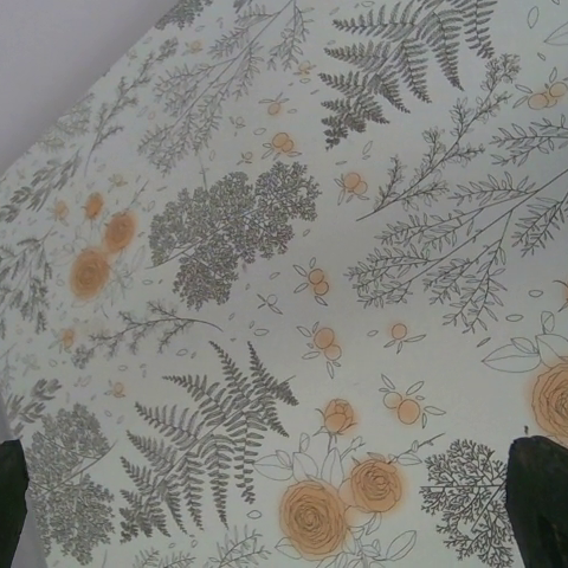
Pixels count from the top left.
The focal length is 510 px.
Q: Is a floral cloth visible? Write 1 for yes and 0 for no.
A: 1
